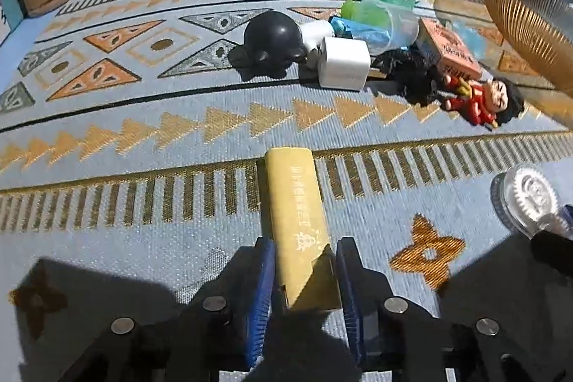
[INFO] the long yellow bar @ (298, 214) depth (from camera): 13 cm
[INFO] farther of the dispenser @ (528, 202) and the patterned blue cloth @ (118, 234): the dispenser
